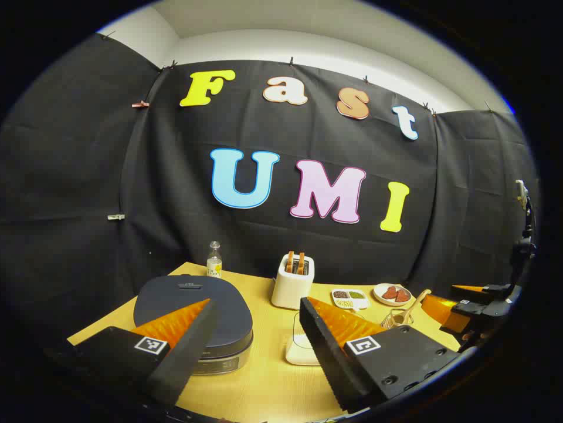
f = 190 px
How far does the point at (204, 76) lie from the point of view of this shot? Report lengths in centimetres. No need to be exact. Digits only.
76

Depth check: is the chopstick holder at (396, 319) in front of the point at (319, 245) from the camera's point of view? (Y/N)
Y

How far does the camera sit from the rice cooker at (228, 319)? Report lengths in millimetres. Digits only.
271

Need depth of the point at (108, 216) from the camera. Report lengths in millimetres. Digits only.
638

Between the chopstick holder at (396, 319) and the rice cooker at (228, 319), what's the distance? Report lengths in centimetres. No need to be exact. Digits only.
51

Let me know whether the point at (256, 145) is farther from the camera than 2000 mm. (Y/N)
N

